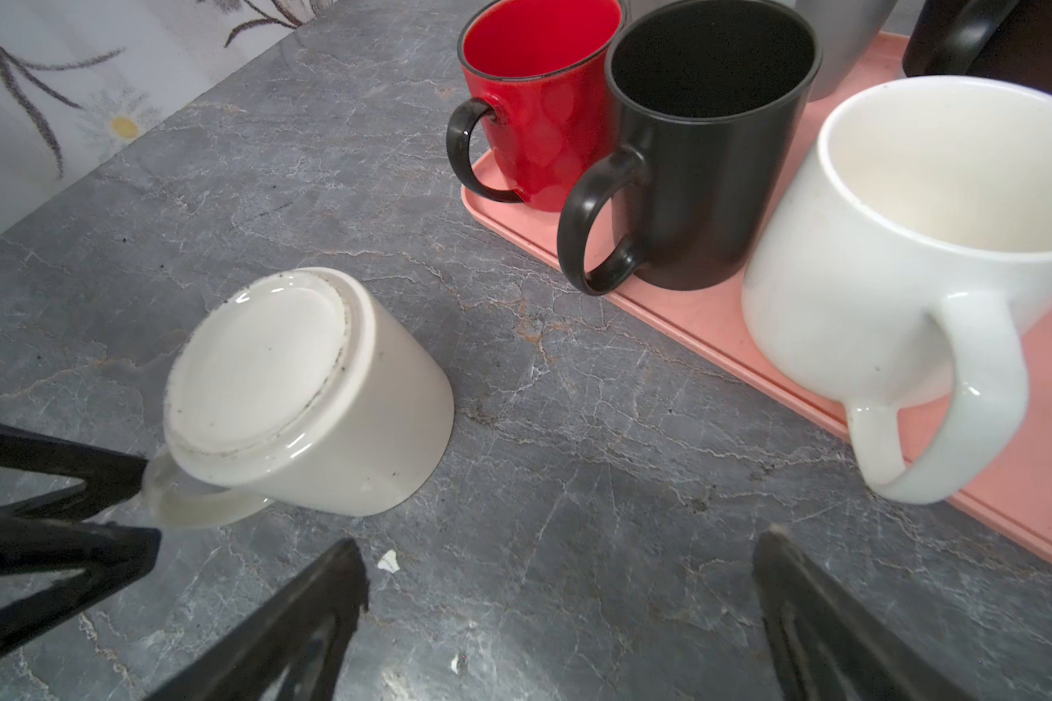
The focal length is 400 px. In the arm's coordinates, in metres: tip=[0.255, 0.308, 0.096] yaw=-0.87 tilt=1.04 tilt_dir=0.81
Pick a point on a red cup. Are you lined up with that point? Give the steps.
Red cup: pixel (536, 42)
Spot straight below the gripper: (592, 578)
Offset right in the image ≈ -0.011 m
Offset up in the image ≈ 0.262 m
Image right, in the arm's axes = (cos(yaw), sin(yaw)) = (cos(-0.87), sin(-0.87)) = (0.645, -0.764)
Image up, in the arm's axes = (-sin(yaw), cos(yaw)) = (0.764, 0.645)
Move = offset right × image right + offset up × image up = -0.011 × (0.645, -0.764) + 0.262 × (0.764, 0.645) = (0.193, 0.177) m
New position = tip + move = (0.255, 0.308) + (0.193, 0.177) = (0.448, 0.485) m
Distance to move = √(0.193² + 0.177²) = 0.262 m
Lined up (within 0.02 m)? 0.262 ≥ 0.02, so no
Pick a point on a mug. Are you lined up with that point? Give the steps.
Mug: pixel (865, 302)
Spot straight below the gripper: (592, 578)
Offset right in the image ≈ 0.101 m
Offset up in the image ≈ 0.070 m
Image right, in the arm's axes = (cos(yaw), sin(yaw)) = (cos(-0.87), sin(-0.87)) = (0.645, -0.764)
Image up, in the arm's axes = (-sin(yaw), cos(yaw)) = (0.764, 0.645)
Move = offset right × image right + offset up × image up = 0.101 × (0.645, -0.764) + 0.070 × (0.764, 0.645) = (0.119, -0.032) m
New position = tip + move = (0.255, 0.308) + (0.119, -0.032) = (0.374, 0.276) m
Distance to move = √(0.119² + (-0.032)²) = 0.123 m
Lined up (within 0.02 m)? 0.123 ≥ 0.02, so no
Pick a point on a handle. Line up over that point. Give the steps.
Handle: pixel (983, 419)
Spot straight below the gripper: (592, 578)
Offset right in the image ≈ 0.112 m
Offset up in the image ≈ 0.029 m
Image right, in the arm's axes = (cos(yaw), sin(yaw)) = (cos(-0.87), sin(-0.87)) = (0.645, -0.764)
Image up, in the arm's axes = (-sin(yaw), cos(yaw)) = (0.764, 0.645)
Move = offset right × image right + offset up × image up = 0.112 × (0.645, -0.764) + 0.029 × (0.764, 0.645) = (0.094, -0.067) m
New position = tip + move = (0.255, 0.308) + (0.094, -0.067) = (0.349, 0.241) m
Distance to move = √(0.094² + (-0.067)²) = 0.115 m
Lined up to begin with (within 0.02 m)? 0.115 ≥ 0.02, so no
